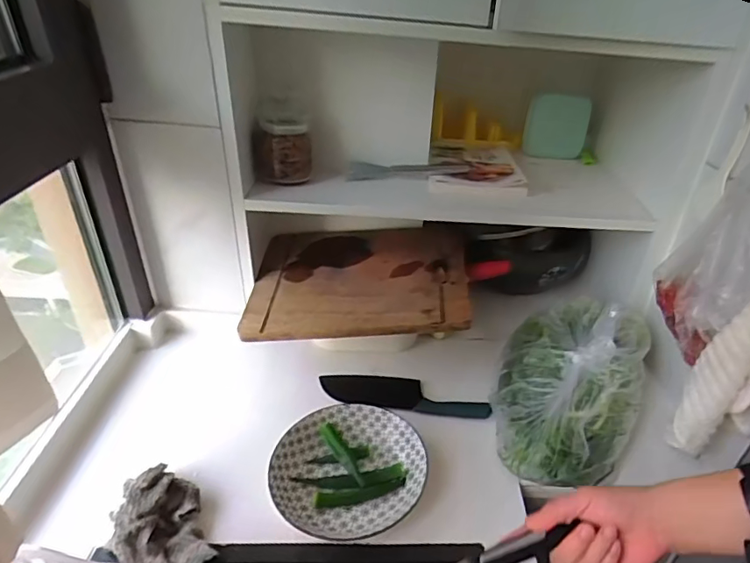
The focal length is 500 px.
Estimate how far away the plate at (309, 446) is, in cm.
66.9
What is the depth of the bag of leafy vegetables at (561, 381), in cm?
77.3
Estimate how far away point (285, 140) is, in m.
0.767
